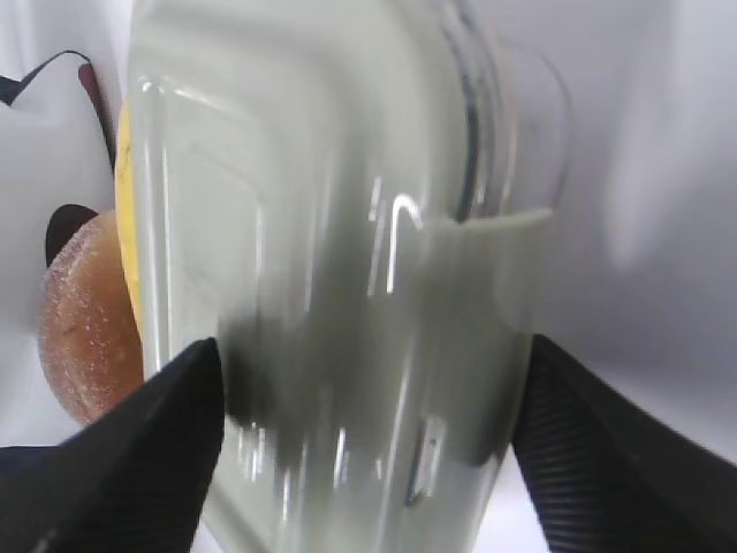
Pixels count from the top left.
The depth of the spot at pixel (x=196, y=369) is 102 mm.
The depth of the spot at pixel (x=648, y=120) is 109 mm.
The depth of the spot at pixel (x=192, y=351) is 107 mm.
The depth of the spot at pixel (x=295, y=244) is 100 mm.
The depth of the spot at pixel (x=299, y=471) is 112 mm.
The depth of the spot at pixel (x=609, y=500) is 77 mm.
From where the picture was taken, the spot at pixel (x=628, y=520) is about 72 mm away.
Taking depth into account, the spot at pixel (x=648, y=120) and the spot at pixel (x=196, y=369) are 97 mm apart.
